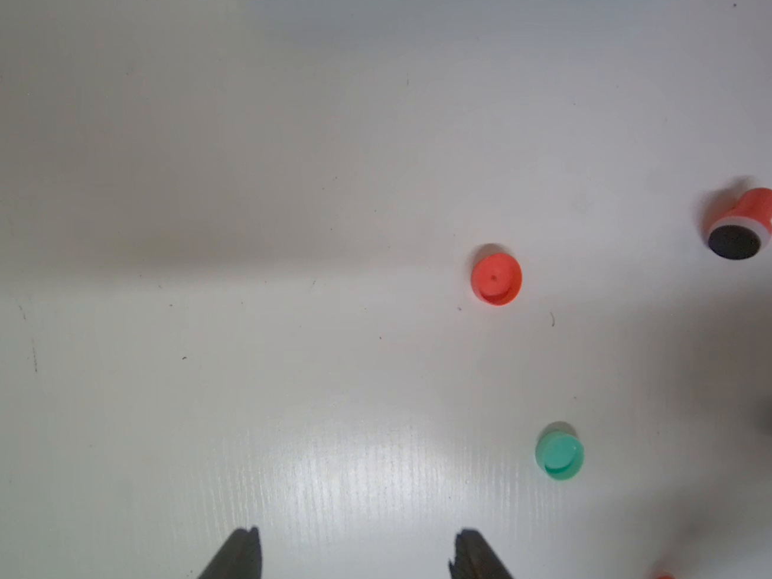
(1) What left-right and up-down translation of the end effector aligns it with the small red cap at (495, 276), leaving depth alone (mm)? No need to be exact. Reply in plain English.
Solution: Needs 76 mm to the right and 13 mm up to point at the small red cap at (495, 276).
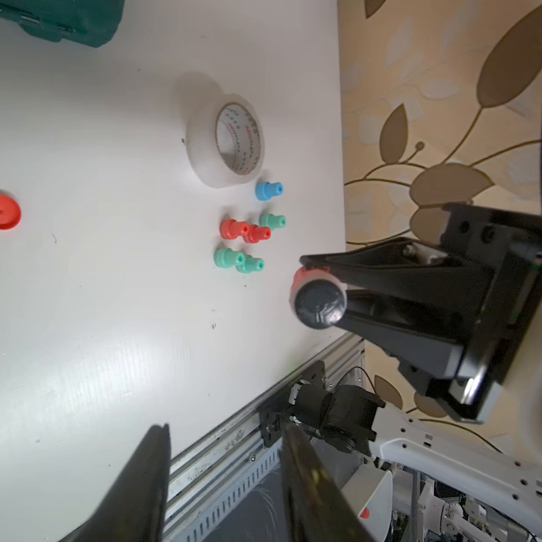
(2) What left-right and up-down translation of the end effector aligns it with the red cap at (0, 209), leaving depth alone (mm)? No need to be exact. Reply in plain English.
Solution: Needs 185 mm to the left and 18 mm up to point at the red cap at (0, 209).
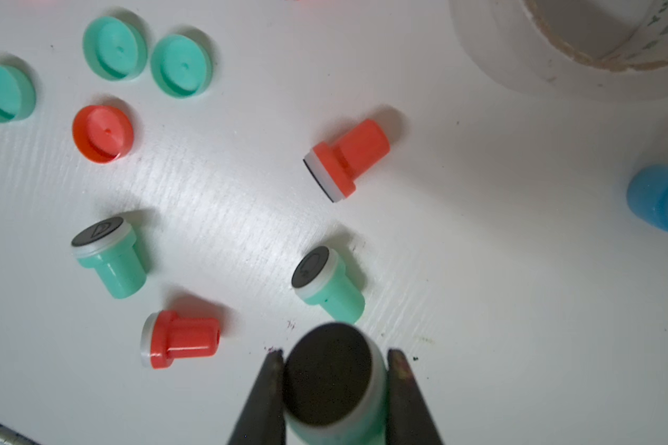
(3) What left-right and up-down translation of the end effector aligns it with the green cap at (1, 85), leaving depth alone (mm)? No need to be exact. Reply in plain English.
Solution: Needs 165 mm to the left and 47 mm up to point at the green cap at (1, 85).
